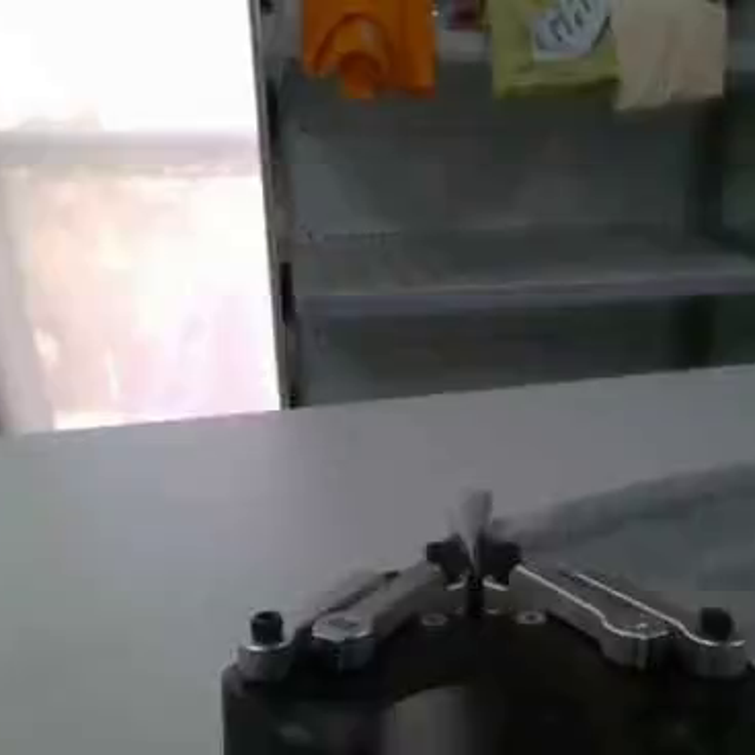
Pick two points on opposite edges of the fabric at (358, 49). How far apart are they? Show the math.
Real span ≈ 17.8 cm
Endpoints: (302, 49), (433, 49)
Apparent span = 433 - 302 = 131 px
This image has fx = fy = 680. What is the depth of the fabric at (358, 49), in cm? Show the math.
Distance = focal length · real span / apparent span = 680 · 17.8 / 131 = 92.4 cm
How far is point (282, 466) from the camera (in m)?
0.423
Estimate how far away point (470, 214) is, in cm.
142.1
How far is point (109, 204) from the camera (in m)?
1.459
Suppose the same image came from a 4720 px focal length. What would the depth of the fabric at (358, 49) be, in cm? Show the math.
Distance = focal length · real span / apparent span = 4720 · 17.8 / 131 = 641.3 cm
